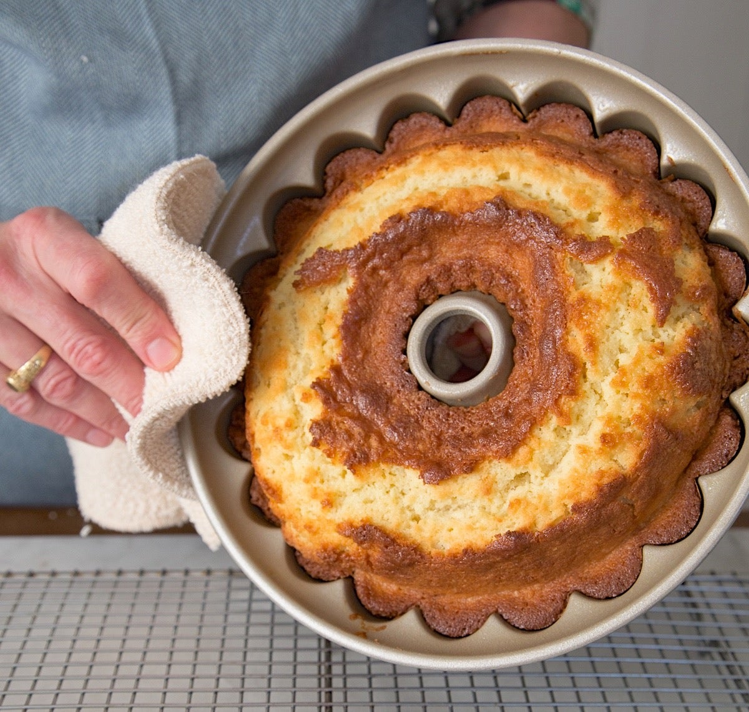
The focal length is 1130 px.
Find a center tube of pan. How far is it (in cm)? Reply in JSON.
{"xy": [465, 345], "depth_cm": 45.9}
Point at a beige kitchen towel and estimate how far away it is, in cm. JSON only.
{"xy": [199, 371], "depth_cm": 43.6}
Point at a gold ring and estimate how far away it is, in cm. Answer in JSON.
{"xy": [29, 370], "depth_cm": 48.1}
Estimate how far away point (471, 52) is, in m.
0.450
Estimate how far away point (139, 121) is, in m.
0.518
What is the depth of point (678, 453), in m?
0.421
